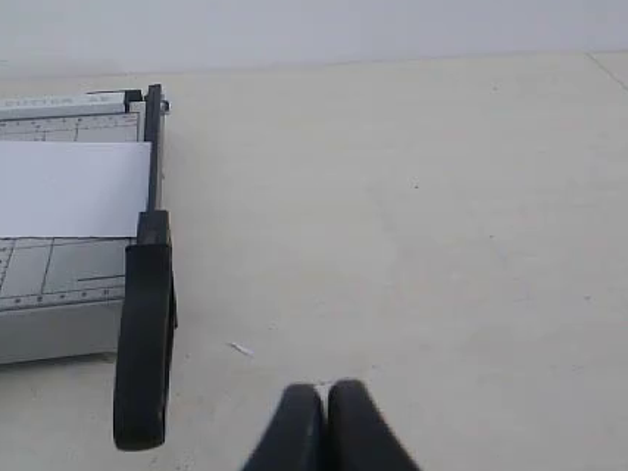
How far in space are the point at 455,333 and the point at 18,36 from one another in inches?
18.95

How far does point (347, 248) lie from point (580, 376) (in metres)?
0.16

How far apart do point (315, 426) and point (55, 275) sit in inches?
11.59

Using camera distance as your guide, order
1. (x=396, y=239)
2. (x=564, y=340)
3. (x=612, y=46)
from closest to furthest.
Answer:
(x=564, y=340), (x=396, y=239), (x=612, y=46)

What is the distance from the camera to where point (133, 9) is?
0.65m

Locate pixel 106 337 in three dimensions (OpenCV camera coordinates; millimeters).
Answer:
(-103, 51, 364)

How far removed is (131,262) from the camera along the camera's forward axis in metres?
0.32

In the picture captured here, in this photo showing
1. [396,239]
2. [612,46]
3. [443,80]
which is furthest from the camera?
[612,46]

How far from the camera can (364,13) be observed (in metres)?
0.68

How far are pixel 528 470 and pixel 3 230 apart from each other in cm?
29.2

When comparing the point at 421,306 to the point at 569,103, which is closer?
the point at 421,306

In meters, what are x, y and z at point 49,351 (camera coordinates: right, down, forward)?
(-0.131, 0.057, 0.363)

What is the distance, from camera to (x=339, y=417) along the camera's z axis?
0.334 feet

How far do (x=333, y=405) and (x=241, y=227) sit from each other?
368 millimetres

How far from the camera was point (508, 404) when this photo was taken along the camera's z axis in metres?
0.35

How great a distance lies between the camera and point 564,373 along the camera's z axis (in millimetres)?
368

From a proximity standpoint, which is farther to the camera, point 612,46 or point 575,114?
point 612,46

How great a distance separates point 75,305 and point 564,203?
328 millimetres

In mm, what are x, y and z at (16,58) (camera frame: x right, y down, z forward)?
(-267, -159, 660)

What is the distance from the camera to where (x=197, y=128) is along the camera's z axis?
585 mm

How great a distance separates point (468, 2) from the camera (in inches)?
26.97

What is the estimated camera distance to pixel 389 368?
1.206ft

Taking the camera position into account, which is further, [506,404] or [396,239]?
[396,239]
